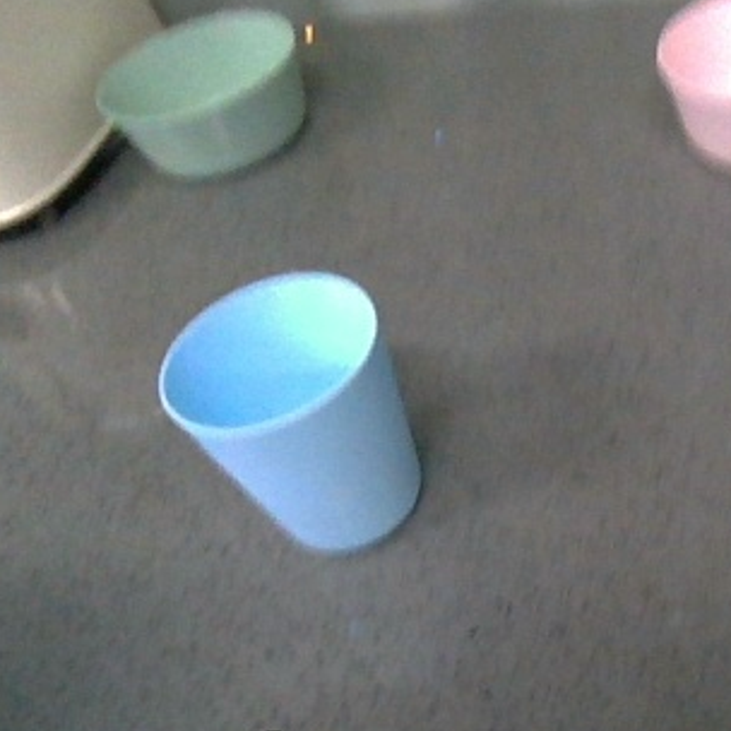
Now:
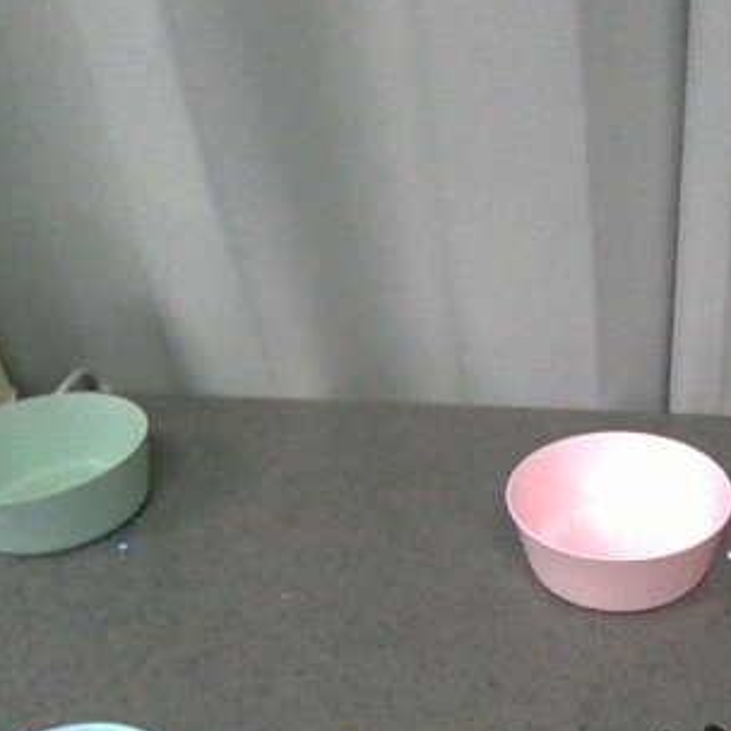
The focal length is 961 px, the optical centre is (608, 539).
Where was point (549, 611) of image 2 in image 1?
[708, 178]
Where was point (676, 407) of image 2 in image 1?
out of view
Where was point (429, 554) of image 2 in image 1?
[584, 136]
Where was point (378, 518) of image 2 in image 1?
[531, 109]
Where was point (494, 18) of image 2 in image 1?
out of view
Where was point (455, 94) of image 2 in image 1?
out of view
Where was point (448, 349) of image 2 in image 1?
out of view
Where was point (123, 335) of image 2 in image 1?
out of view
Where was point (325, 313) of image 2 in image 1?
out of view
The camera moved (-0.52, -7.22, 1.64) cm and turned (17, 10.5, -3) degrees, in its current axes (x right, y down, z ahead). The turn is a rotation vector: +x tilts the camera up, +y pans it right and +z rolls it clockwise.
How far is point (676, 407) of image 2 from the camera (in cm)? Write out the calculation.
Same point in image 1: out of view, so can't triangulate
Estimated depth ≈ 68.2 cm
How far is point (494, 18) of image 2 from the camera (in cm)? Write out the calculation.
Same point in image 1: out of view, so can't triangulate
Estimated depth ≈ 53.1 cm
